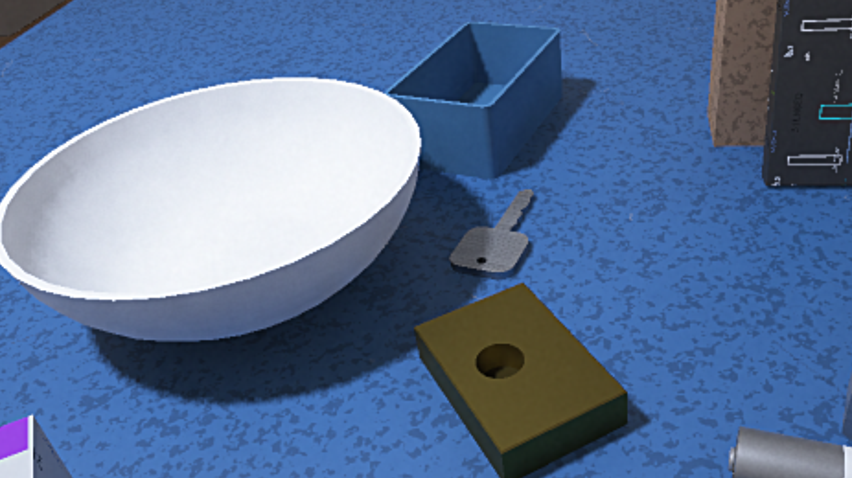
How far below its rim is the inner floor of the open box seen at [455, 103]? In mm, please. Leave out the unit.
35
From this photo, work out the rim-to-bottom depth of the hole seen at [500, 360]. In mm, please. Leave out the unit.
10
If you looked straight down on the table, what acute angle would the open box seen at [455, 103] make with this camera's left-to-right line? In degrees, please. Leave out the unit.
62
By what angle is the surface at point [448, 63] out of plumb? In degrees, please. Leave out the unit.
0
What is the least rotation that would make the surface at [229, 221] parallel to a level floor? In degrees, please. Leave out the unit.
5
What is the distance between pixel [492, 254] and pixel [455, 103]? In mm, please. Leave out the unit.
76
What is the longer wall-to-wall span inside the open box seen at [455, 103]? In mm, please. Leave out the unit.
88
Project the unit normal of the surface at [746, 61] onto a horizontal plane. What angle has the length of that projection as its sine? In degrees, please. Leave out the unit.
90
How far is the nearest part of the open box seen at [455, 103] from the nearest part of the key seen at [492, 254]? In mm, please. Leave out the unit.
20
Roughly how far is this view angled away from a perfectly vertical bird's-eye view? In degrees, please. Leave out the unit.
55
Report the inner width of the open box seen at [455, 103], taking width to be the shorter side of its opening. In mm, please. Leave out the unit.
50
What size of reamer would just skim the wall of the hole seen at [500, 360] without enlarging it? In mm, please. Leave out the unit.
15
